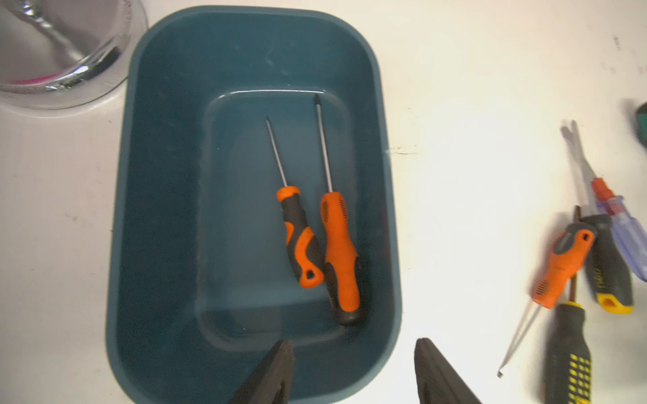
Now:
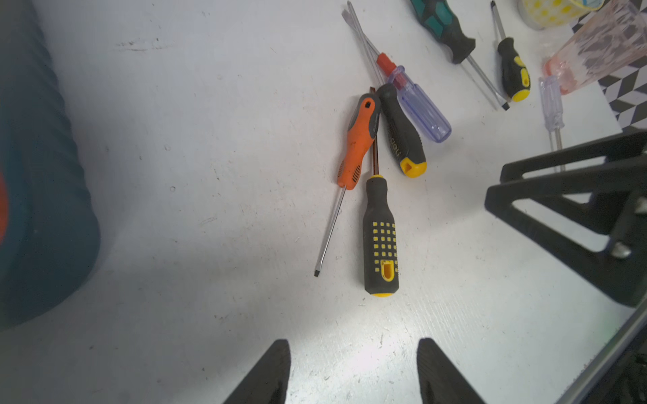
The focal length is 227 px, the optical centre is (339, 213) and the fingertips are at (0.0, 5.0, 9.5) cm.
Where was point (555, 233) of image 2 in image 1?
out of view
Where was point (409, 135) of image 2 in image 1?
[620, 274]
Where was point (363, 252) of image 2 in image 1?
[546, 372]
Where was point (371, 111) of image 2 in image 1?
[588, 244]
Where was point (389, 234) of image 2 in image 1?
[586, 372]
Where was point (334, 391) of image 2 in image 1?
out of view
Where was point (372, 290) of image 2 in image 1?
out of view
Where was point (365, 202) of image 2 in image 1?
[555, 323]
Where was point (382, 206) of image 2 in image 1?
[580, 339]
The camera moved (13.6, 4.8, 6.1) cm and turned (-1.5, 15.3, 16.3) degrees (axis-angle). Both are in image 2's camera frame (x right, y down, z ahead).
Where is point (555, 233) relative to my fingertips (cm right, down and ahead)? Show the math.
Same point in image 1: out of view, so can't triangulate
Depth by eye ≈ 12.6 cm
Right of the camera = (x − centre x) × depth / focal length = (555 − 339) × 12.6 / 227 = 12.0 cm
Down from the camera = (y − centre y) × depth / focal length = (233 − 213) × 12.6 / 227 = 1.1 cm
Offset = (right, down, depth) − fingertips = (12.0, 1.1, 12.6) − (0.0, 5.0, 9.5) = (12.0, -3.9, 3.1) cm
Between the fingers? no
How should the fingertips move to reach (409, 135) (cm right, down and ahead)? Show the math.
Same point in image 1: (620, 274)
Lens distortion: small
Corrected for the turn = (620, 274) rotated by (1.5, -15.3, -16.3) degrees = (506, 199)
Disparity in x = 506 − 409 = 97 px
Pixels from centre = 506 − 339 = 167 px
Depth = (focal length × move right − pixels from centre × move ahead) / disparity = (227 × 13.6 − 167 × 6.1) / 97 = (3087.2 − 1018.7) / 97 = 2068.5 / 97 = 21.3 cm
Right of the camera ≈ 6.6 cm
Down from the camera ≈ -7.0 cm
Offset = (right, down, depth) − fingertips = (6.6, -7.0, 21.3) − (0.0, 5.0, 9.5) = (6.6, -12.0, 11.8) cm
Between the fingers? no
